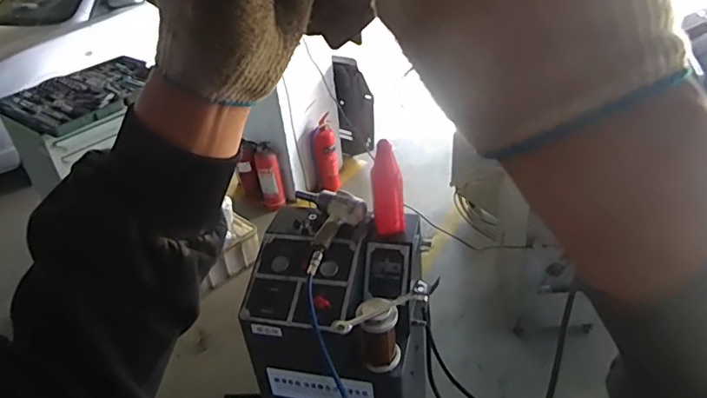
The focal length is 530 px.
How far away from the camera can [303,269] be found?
1.376 m

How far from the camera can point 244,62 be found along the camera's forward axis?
27.4cm

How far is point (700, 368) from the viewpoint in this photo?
362 mm

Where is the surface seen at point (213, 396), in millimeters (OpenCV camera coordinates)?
(-614, 865, 2314)

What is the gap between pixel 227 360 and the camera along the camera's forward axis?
237.1 cm

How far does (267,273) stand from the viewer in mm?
1399

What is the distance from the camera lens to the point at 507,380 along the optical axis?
6.581 feet

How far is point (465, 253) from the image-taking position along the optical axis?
8.243ft

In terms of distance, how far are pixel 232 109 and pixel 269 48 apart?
0.167ft

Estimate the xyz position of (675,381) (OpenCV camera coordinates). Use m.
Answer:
(0.231, 0.131, 0.379)

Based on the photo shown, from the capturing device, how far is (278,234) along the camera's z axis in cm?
147.0

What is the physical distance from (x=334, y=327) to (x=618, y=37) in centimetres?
115.4

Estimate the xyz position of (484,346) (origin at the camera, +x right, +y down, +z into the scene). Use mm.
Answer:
(544, 613, 2200)

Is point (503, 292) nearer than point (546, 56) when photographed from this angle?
No

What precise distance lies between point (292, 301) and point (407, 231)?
0.355m

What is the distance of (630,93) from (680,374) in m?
0.308

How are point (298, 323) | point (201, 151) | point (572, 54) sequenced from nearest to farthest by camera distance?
point (572, 54) → point (201, 151) → point (298, 323)

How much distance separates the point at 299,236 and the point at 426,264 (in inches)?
61.44

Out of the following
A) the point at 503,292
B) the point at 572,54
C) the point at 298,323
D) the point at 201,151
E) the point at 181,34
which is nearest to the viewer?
the point at 572,54

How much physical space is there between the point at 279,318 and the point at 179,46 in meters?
1.139

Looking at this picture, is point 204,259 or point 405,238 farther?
point 405,238

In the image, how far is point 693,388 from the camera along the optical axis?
363 millimetres

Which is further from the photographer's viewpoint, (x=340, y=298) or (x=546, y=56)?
(x=340, y=298)
